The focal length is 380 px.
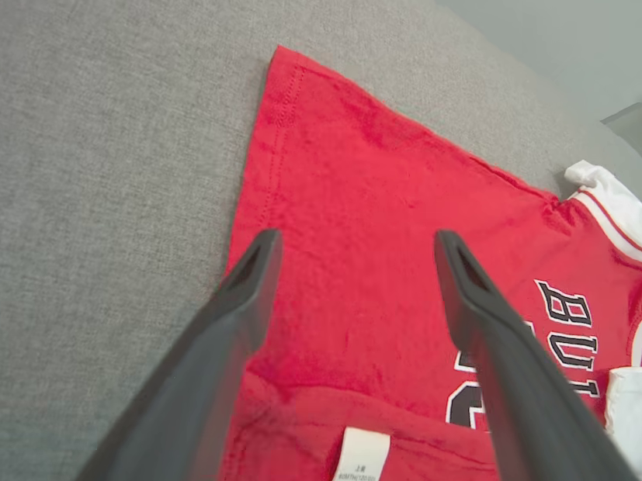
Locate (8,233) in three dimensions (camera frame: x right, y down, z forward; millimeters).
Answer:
(-110, -2, 138)

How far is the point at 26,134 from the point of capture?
0.15 meters

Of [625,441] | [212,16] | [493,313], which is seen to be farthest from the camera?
[625,441]

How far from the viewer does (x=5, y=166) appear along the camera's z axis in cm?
14.1

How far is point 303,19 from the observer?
0.763 feet

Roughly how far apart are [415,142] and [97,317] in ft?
0.64

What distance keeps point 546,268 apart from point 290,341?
21.1 centimetres

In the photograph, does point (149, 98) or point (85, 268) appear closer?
point (85, 268)

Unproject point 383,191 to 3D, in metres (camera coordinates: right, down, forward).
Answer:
(0.037, -0.028, 0.218)

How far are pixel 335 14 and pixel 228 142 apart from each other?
140 millimetres

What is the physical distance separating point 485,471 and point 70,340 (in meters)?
0.22

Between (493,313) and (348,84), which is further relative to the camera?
(348,84)

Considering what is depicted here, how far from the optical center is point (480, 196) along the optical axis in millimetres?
259

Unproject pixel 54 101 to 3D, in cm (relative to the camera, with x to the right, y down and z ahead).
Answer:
(-10.6, -5.6, 15.3)

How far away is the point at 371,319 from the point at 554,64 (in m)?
0.81

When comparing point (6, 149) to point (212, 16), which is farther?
point (212, 16)

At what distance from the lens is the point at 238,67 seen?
0.20 metres

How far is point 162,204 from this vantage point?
0.534 ft

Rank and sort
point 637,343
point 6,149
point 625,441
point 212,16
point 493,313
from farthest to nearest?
point 637,343, point 625,441, point 212,16, point 6,149, point 493,313

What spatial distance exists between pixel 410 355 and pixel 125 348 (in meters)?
0.13

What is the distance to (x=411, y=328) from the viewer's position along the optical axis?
0.673ft

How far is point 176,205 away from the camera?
16.5 centimetres

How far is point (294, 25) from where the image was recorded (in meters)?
0.23
